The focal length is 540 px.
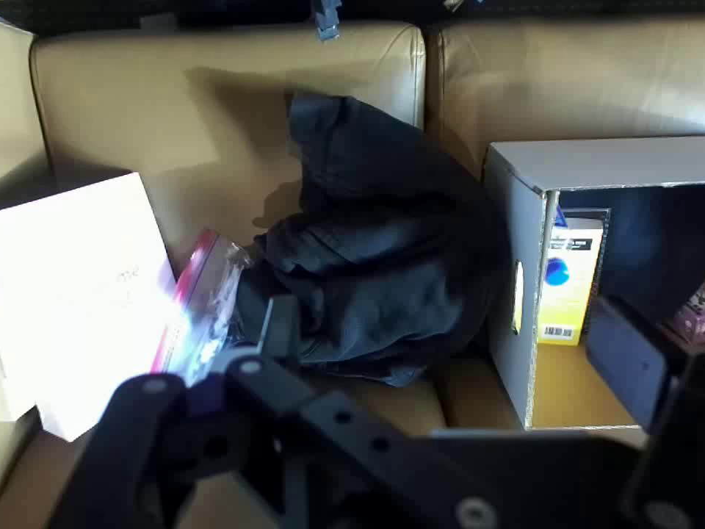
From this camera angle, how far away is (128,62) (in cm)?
80.0

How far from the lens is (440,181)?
0.716 metres

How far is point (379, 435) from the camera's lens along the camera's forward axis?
0.287ft

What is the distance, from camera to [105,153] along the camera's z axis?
2.713 feet

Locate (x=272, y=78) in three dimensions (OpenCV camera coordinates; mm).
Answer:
(-122, -281, 814)

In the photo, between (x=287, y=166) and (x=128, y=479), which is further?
(x=287, y=166)

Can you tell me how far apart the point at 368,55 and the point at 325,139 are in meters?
0.183

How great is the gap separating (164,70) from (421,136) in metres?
0.399

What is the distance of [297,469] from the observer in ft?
0.316

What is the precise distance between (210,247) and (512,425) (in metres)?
0.519

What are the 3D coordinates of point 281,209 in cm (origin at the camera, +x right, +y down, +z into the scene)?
(-11.3, -8.7, 85.9)

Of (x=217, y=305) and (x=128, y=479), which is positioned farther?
(x=217, y=305)

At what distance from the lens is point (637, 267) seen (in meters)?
0.959

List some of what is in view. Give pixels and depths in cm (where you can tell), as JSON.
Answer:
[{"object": "small purple box", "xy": [703, 317], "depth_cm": 101.8}, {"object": "yellow pack", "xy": [565, 286]}]

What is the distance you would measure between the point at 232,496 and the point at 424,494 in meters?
0.671

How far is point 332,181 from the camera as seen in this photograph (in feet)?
2.459

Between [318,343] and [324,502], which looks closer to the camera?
[324,502]

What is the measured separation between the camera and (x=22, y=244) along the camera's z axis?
0.678 metres
